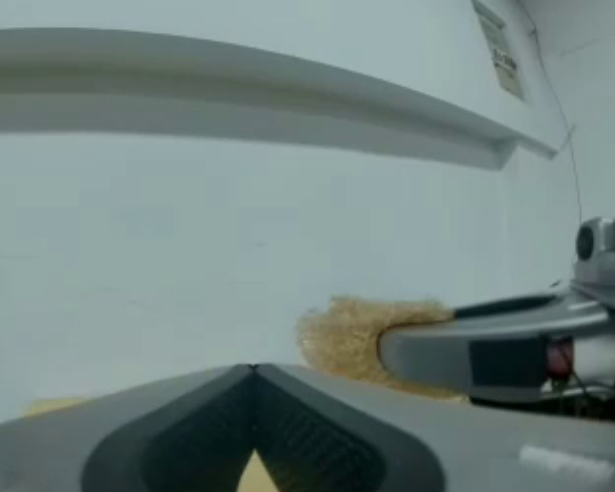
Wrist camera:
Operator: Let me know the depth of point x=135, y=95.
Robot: The depth is 53.4 cm.
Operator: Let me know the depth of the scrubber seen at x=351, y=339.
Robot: The depth is 17.5 cm.
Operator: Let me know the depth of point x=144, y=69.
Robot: The depth is 52.5 cm.
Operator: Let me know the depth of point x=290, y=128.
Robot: The depth is 74.8 cm.
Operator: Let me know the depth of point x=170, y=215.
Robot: The depth is 58.9 cm.
